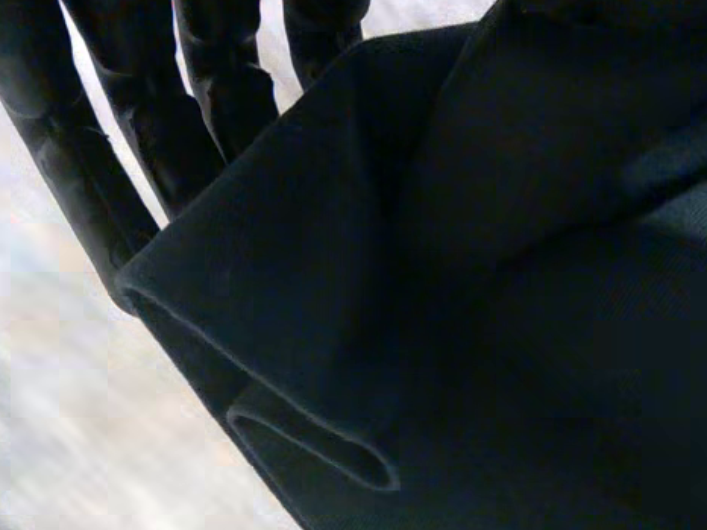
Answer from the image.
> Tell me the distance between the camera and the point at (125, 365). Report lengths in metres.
0.665m
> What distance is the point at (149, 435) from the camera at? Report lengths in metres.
0.669m
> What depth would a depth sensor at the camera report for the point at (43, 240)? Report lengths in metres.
0.647m
